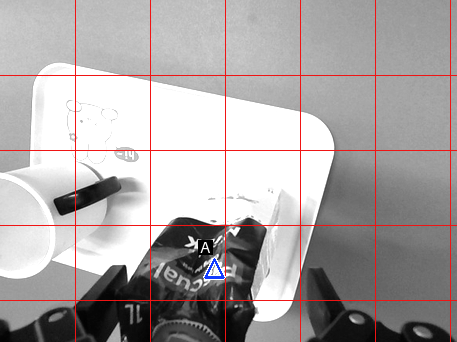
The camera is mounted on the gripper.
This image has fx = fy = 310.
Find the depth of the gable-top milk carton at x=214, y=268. 0.144m
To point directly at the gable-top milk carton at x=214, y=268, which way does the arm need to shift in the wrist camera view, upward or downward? Up
